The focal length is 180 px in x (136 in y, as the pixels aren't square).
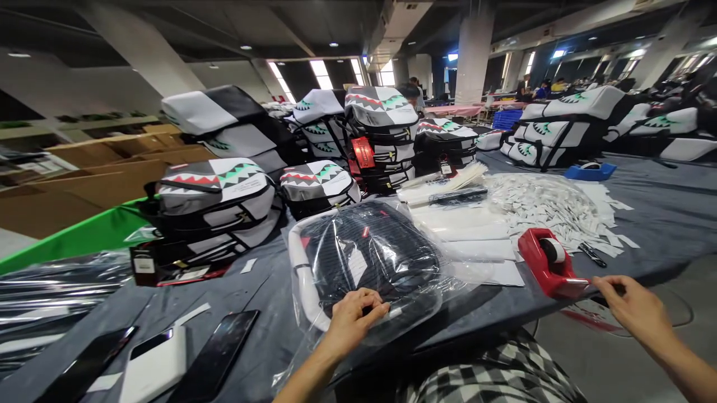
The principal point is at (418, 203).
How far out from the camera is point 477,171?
2.908 ft

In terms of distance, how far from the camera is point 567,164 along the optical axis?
3.714 feet

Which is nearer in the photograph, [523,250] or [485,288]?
[485,288]

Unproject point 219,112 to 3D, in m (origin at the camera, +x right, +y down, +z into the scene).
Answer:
(-0.811, -0.492, 0.719)

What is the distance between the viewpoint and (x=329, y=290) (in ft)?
1.303

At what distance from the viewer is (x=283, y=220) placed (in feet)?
2.584

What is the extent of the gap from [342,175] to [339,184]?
0.080m

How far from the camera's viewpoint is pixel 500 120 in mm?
5269

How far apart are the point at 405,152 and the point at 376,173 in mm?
206

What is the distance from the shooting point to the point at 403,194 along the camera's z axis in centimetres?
85.7

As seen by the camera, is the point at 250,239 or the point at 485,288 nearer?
the point at 485,288

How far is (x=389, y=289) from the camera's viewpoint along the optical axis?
0.365 meters

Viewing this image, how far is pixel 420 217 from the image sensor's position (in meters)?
0.700

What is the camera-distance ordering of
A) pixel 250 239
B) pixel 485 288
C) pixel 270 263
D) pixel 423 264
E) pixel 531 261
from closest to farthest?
pixel 423 264
pixel 485 288
pixel 531 261
pixel 270 263
pixel 250 239

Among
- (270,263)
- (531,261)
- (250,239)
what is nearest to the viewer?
(531,261)

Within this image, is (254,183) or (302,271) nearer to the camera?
(302,271)

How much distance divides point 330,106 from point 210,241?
3.246 ft

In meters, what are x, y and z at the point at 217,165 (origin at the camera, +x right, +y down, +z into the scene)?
(-0.877, -0.218, 0.771)

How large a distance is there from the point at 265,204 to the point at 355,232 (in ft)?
1.593

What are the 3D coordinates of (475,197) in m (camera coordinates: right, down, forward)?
(0.264, -0.029, 0.802)

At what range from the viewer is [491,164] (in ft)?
3.985

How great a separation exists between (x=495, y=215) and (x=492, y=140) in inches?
41.97

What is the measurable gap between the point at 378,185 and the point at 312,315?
695 mm
